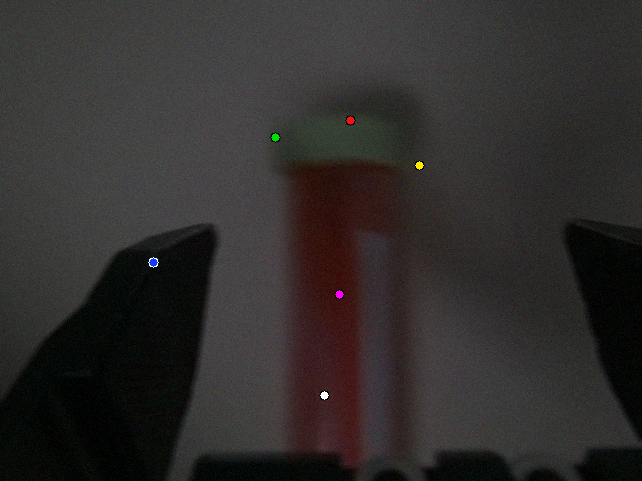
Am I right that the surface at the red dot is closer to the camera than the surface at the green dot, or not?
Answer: yes
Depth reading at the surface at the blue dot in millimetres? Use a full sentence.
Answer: The surface at the blue dot has a depth from the camera of 76mm.
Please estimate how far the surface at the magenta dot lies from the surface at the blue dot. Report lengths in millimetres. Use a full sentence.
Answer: The surface at the blue dot lies at a distance from the surface at the magenta dot of about 69mm.
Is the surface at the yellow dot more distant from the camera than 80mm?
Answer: yes
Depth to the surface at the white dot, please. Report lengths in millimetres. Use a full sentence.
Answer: Relative to the camera, the surface at the white dot sits at a depth of 138mm.
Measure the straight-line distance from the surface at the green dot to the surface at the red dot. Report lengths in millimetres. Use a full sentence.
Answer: The 3D distance between the surface at the green dot and the surface at the red dot comes to 31mm.
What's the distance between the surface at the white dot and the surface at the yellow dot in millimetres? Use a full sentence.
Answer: Measured point to point, the surface at the white dot and the surface at the yellow dot are 68mm apart.
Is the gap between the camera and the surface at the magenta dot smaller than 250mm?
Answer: yes
